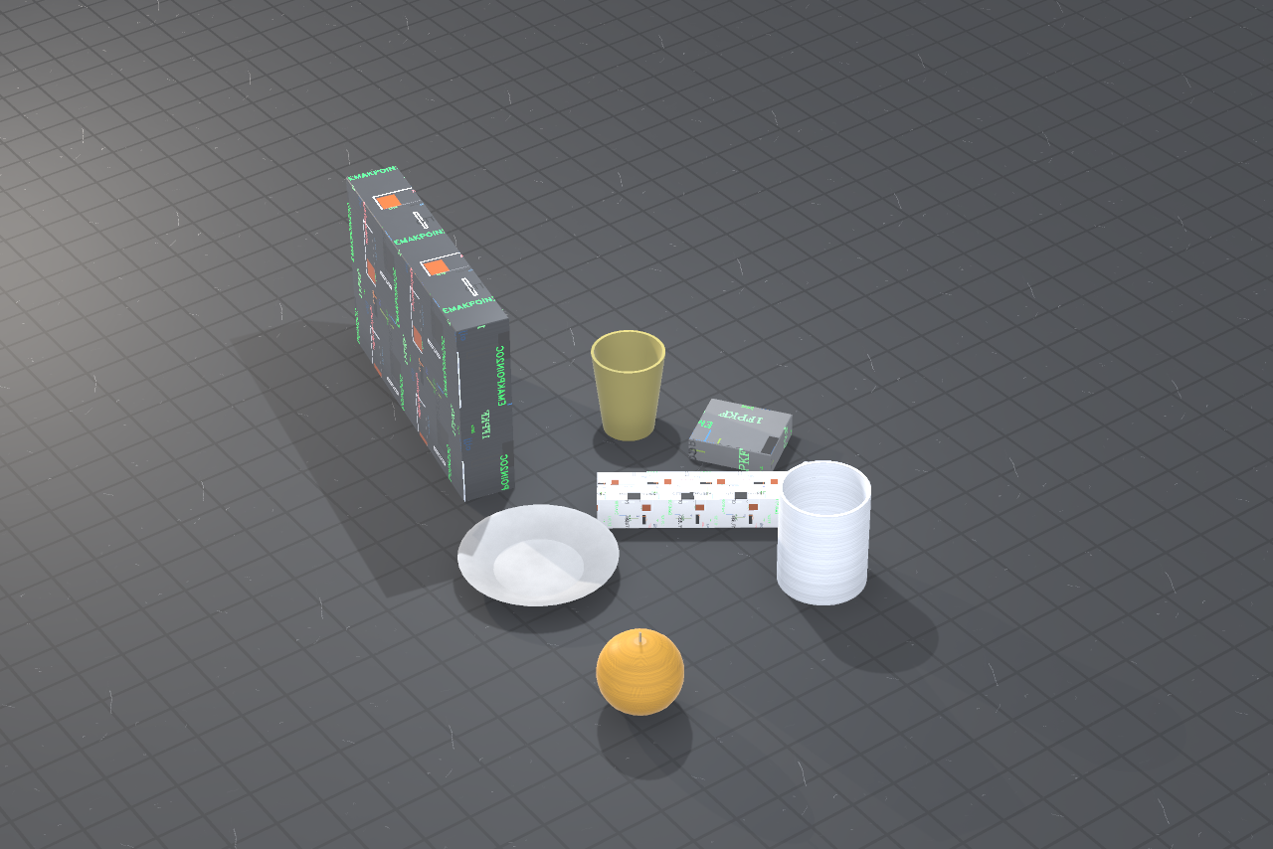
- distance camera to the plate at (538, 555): 3.06 metres.
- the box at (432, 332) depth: 3.09 metres.
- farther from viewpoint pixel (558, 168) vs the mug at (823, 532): Pixel (558, 168).
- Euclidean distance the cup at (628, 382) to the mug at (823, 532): 0.31 metres.
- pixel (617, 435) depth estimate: 3.22 metres.
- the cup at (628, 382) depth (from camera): 3.16 metres.
